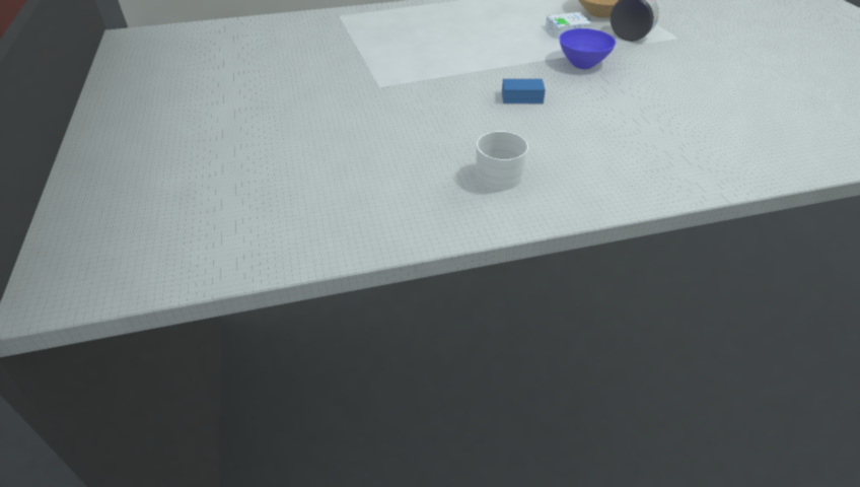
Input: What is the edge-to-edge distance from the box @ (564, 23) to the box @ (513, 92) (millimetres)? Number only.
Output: 222
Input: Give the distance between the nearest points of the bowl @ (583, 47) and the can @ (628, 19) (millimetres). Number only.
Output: 91
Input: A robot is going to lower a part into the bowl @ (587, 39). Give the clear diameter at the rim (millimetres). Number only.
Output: 94
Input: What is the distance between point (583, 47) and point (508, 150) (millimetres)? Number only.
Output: 382
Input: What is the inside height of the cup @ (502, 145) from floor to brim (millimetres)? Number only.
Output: 48
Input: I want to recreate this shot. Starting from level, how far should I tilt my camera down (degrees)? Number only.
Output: 43
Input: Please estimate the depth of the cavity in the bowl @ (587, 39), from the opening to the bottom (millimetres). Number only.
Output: 41
